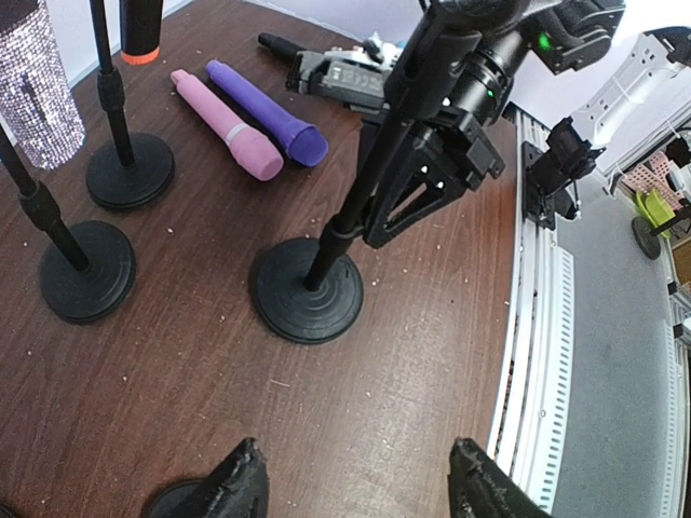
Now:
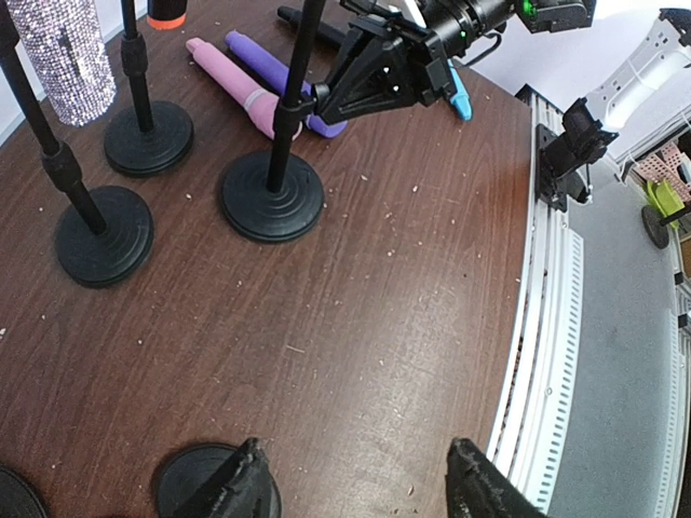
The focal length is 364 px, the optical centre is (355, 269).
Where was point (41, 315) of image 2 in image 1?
[27, 351]
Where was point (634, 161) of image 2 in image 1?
[622, 173]
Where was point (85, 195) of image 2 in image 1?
[65, 233]
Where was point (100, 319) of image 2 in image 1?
[85, 356]
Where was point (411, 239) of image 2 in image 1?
[396, 266]
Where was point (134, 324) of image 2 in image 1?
[118, 360]
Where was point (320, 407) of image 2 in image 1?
[307, 441]
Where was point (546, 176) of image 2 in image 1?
[533, 194]
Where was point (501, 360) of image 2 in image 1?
[492, 386]
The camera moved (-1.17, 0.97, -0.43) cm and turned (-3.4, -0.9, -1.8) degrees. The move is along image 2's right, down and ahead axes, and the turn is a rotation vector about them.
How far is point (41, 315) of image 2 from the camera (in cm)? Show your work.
Same point in image 1: (27, 351)
Lens distortion: too large to triangulate
Depth by eye: about 26.4 cm
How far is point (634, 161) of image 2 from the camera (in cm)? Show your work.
Same point in image 1: (622, 173)
Lens distortion: too large to triangulate
Depth by eye: about 66.5 cm
